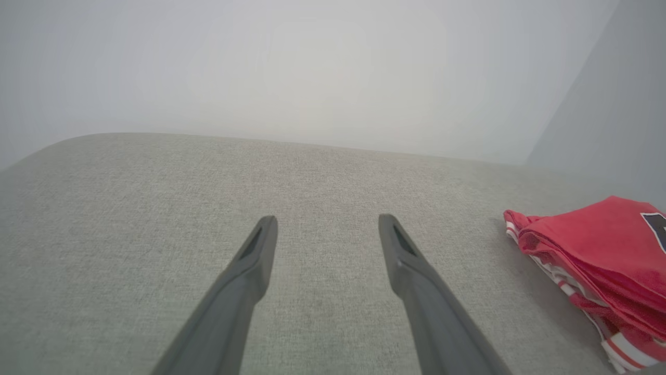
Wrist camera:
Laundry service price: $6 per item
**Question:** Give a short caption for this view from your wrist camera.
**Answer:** Gripper near a crumpled red garment

**Question:** Which object has the greater depth, point (272, 99) or point (313, 213)? Use a full sentence.
**Answer:** Checking point (272, 99) against point (313, 213), the farther from the camera turns out to be point (272, 99).

**Question:** Is the gap between the camera and the garment at (598, 240) smaller than 0.48 m?
**Answer:** Yes.

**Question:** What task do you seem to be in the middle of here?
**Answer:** Probably picking up or folding clothing

**Question:** How far apart, point to point, are point (272, 99) and the garment at (598, 240)? Use a full sentence.
**Answer:** The distance from point (272, 99) to the garment at (598, 240) is 0.528 m.

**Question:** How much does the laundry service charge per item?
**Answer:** $6

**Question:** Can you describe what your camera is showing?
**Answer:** Two dark gripper fingers reach over a plain grey surface, with a crumpled red cloth item with white stripes at the right edge and pale walls behind.

